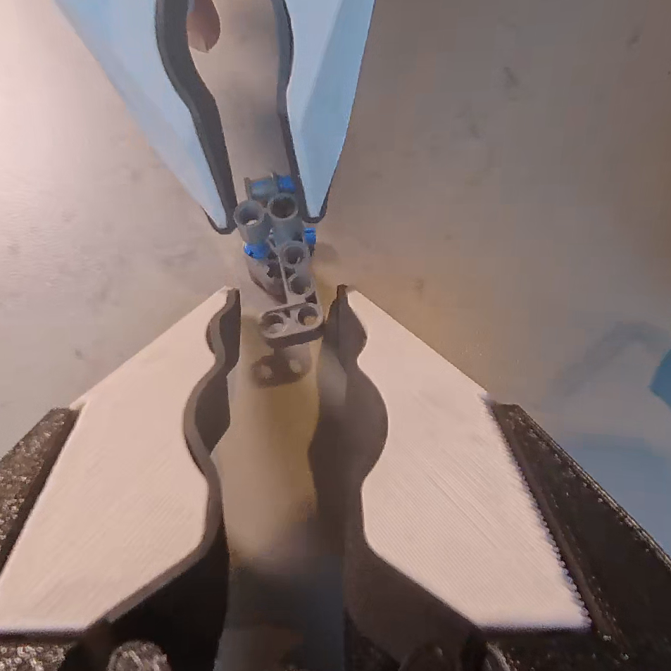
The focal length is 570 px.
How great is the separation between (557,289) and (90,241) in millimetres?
134

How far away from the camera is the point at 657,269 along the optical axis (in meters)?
0.17

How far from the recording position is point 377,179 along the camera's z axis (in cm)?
17.1

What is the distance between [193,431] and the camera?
90mm

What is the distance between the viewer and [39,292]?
0.511ft

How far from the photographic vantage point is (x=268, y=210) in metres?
0.13

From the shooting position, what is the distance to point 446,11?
19.0 centimetres

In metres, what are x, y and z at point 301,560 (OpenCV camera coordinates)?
(-0.009, 0.056, 0.139)

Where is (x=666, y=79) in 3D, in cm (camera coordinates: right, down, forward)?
(10.1, -7.9, 18.6)

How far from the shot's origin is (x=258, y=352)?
0.506 ft

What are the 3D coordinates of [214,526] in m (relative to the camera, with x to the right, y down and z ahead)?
(-0.016, 0.025, 0.073)

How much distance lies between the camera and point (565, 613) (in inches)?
2.59

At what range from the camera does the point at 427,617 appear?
0.220ft

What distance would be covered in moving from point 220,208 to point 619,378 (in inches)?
4.46
